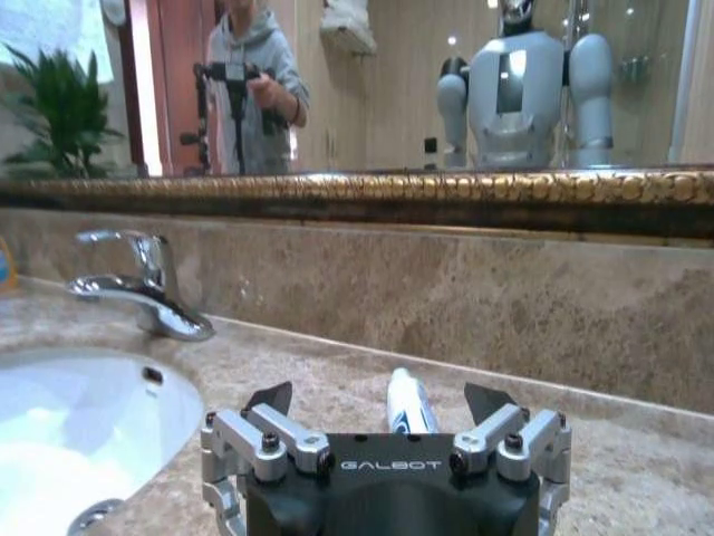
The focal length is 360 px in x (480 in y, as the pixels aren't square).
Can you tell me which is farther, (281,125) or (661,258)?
(281,125)

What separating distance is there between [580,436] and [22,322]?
0.823 m

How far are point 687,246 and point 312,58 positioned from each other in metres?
2.253

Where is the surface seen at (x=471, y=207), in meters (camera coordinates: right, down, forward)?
(0.127, -0.059, 0.413)

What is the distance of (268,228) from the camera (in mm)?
546

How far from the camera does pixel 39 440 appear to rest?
1.806 feet

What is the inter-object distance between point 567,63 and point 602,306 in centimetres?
95.1

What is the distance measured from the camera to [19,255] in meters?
0.867

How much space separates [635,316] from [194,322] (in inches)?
21.73

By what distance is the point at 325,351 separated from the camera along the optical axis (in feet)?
1.619

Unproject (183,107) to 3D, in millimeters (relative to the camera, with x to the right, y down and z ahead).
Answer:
(-1122, -808, 2307)

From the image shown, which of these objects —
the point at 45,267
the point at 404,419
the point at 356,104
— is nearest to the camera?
the point at 404,419

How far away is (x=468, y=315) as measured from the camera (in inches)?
17.12

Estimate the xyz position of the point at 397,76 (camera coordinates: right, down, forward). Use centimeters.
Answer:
(29.9, -116.8, 282.1)

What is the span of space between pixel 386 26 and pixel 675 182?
2.837 metres

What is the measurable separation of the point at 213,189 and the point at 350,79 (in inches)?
92.29

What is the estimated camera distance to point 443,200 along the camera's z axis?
1.385 ft

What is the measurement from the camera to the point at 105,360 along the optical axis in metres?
0.570

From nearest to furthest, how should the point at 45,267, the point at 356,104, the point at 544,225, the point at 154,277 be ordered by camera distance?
the point at 544,225
the point at 154,277
the point at 45,267
the point at 356,104

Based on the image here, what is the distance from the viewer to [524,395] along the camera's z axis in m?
0.390

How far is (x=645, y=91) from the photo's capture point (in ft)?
6.946

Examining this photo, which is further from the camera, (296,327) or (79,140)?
(79,140)

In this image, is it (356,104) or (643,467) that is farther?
(356,104)
